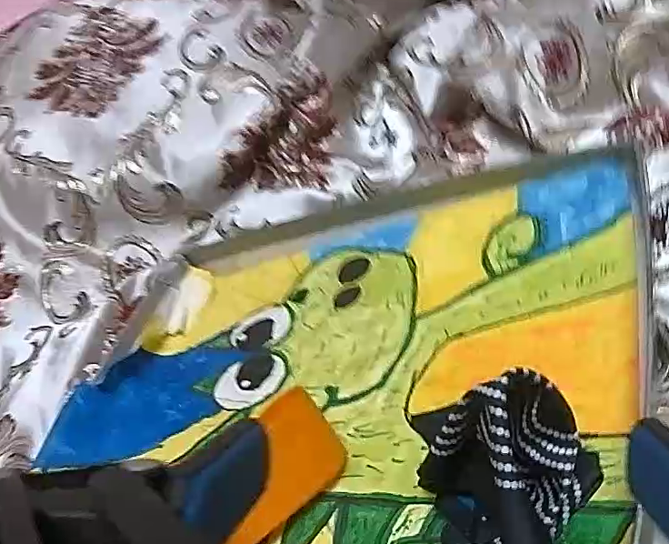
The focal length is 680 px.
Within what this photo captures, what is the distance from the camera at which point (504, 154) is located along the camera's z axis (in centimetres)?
49.3

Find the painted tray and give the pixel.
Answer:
(641, 357)

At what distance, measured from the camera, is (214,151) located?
0.628 meters

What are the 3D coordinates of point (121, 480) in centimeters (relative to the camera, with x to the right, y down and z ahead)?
(-3.1, 2.9, 9.0)

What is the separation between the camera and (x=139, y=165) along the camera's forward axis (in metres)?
0.619

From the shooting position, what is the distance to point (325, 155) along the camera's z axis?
65.7cm

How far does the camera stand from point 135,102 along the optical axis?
67.6 centimetres

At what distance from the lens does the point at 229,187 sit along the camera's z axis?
2.038 ft

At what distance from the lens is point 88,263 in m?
0.579

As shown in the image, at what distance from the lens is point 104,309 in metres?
0.578
